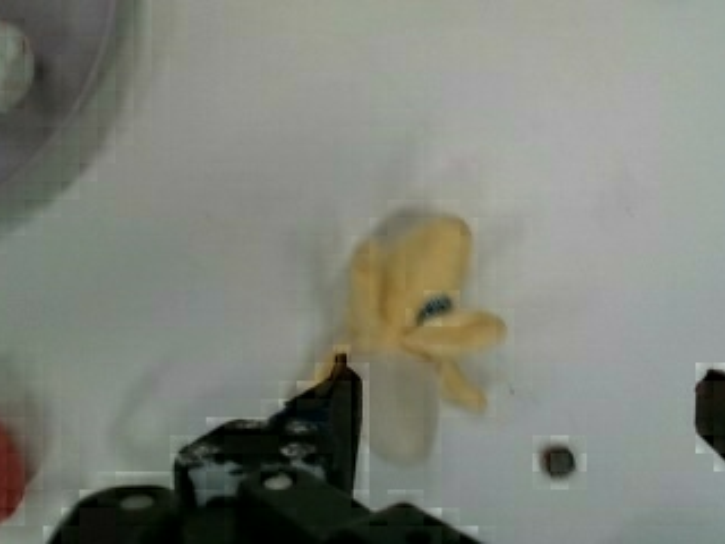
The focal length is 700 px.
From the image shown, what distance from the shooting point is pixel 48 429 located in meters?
0.352

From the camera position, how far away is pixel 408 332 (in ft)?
1.069

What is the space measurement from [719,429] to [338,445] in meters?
0.086

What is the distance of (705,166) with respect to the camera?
0.328 meters

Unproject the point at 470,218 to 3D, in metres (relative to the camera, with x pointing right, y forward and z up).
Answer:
(0.053, 0.340, 0.026)

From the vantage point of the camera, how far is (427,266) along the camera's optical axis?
12.88 inches

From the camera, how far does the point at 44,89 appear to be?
0.359m

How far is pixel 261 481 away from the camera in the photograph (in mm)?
104

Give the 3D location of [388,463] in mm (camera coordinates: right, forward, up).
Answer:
(12, 331, -90)

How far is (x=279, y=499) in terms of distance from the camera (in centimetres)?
9.8

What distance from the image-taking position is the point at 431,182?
345 mm

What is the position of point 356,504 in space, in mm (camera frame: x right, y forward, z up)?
(-1, 98, -32)

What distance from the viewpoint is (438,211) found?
34.2 centimetres

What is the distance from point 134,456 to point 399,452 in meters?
0.129

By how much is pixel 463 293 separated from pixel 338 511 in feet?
0.812
